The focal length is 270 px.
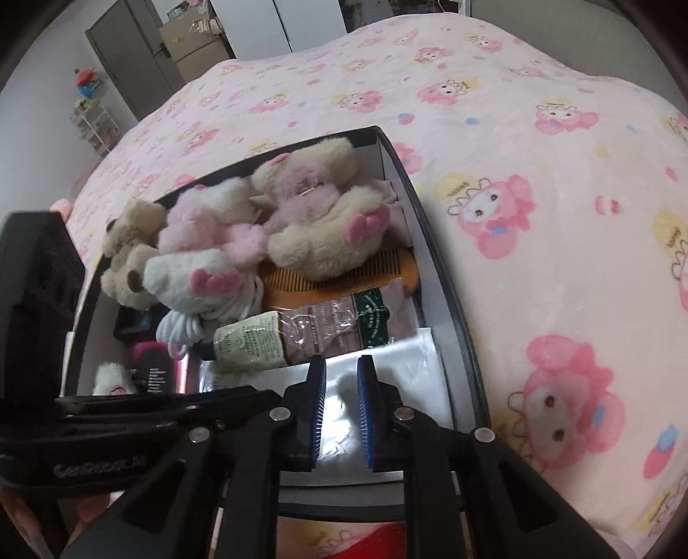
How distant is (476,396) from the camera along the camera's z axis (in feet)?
0.27

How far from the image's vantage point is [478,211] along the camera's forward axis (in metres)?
0.18

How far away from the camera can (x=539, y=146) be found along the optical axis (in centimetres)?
16.5

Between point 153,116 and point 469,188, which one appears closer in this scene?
point 469,188

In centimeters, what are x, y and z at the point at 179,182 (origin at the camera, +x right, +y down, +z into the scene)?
(-27.2, -18.9, 36.0)

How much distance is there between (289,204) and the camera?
16.1 cm

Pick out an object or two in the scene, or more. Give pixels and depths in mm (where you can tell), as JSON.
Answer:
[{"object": "pink blanket", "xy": [538, 172], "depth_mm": 160}, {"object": "box", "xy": [434, 275], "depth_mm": 124}, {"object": "orange comb", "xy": [344, 281], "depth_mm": 180}, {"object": "cream tube", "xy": [250, 340], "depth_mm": 159}, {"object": "clear plastic bag", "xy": [404, 366]}]

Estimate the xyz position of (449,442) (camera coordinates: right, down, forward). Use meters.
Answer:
(0.033, 0.045, 0.066)

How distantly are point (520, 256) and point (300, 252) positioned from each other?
14.8 centimetres

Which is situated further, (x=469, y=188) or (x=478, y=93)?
(x=478, y=93)

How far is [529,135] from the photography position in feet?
0.58

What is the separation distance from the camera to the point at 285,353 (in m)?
0.15

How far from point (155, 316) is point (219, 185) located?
0.13m

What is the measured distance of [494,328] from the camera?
0.474 ft

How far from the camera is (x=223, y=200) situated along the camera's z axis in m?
0.18

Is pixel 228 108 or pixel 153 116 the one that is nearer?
pixel 228 108

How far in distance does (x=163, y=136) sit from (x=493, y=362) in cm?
93.8

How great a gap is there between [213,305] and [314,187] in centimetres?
10.3
